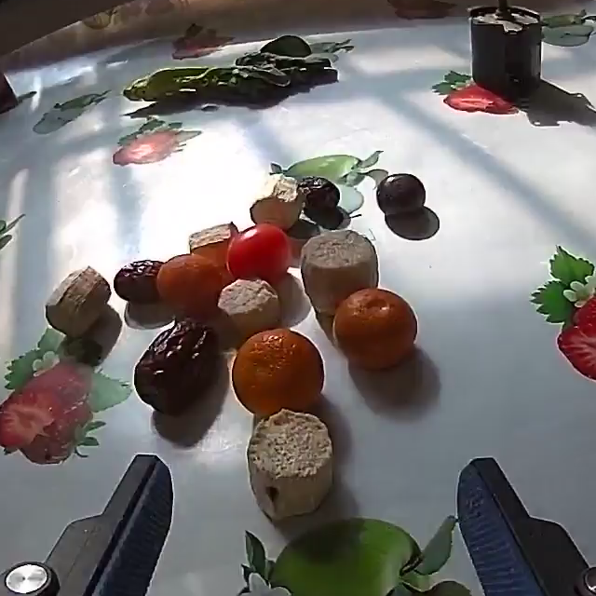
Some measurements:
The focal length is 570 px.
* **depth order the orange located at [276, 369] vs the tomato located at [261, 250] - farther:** The tomato
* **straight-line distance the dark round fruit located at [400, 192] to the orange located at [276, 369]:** 13.6 cm
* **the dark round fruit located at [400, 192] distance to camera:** 29.7 cm
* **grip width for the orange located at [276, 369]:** 3.4 cm
